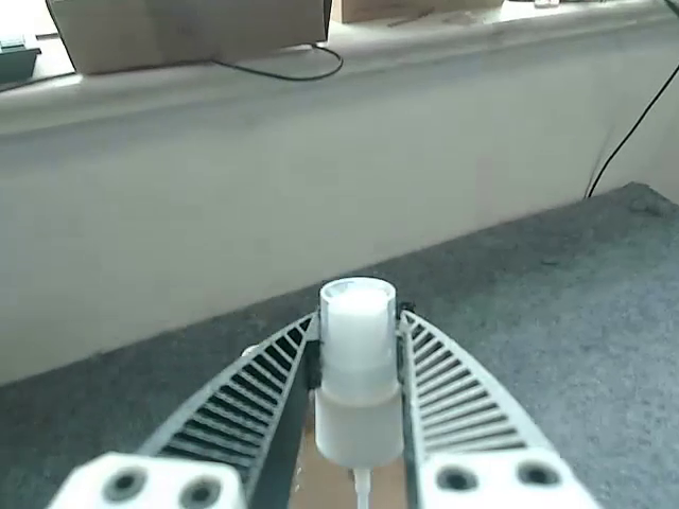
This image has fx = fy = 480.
> The point at [529, 216] or the point at [540, 378], farther from camera?
(A) the point at [540, 378]
(B) the point at [529, 216]
B
> Depth reading at the point at [137, 247]?
(A) 307 mm
(B) 442 mm
B
> Ranking the point at [57, 403] and the point at [503, 178] by distance from the camera, which comes out farther?
(A) the point at [503, 178]
(B) the point at [57, 403]
A
> Depth reading at the point at [73, 387]?
(A) 447 mm
(B) 310 mm
A
